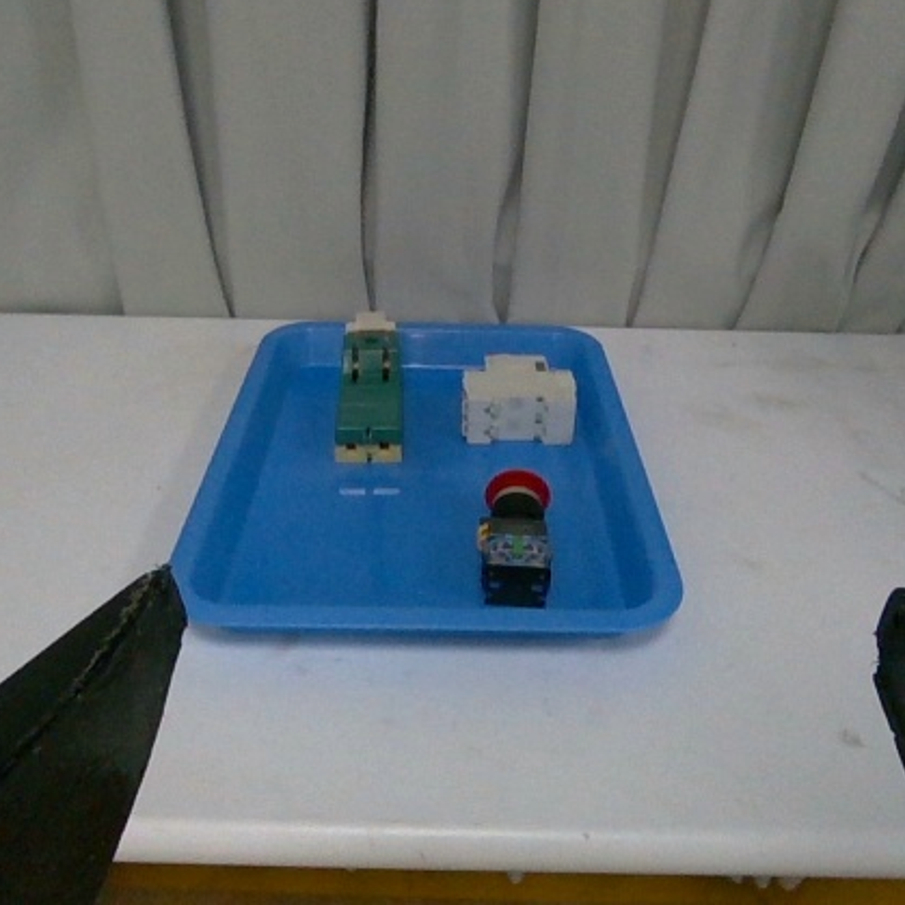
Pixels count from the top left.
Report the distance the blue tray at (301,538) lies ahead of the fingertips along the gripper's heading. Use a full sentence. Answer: The forward distance from the fingertips along the approach axis to the blue tray is 325 mm.
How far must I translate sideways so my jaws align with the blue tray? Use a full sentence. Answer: The side offset from the fingertips to the blue tray works out to 89 mm to the left.
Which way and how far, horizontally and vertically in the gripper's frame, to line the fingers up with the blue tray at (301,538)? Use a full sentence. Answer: The in-plane displacement from the gripper axis to the blue tray at (301,538) amounts to 89 mm to the left and 259 mm down.
